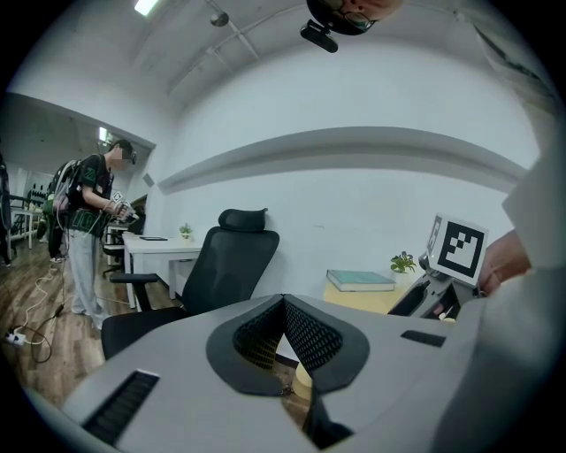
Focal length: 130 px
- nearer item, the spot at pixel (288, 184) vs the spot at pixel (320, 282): The spot at pixel (320, 282).
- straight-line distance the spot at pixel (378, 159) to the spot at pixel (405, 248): 50.0 cm.
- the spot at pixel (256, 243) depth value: 69.9 cm.
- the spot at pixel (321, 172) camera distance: 74.1 cm.
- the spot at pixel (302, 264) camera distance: 74.5 cm.
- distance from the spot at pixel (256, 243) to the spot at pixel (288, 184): 41.7 cm.
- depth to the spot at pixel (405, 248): 53.2 cm.
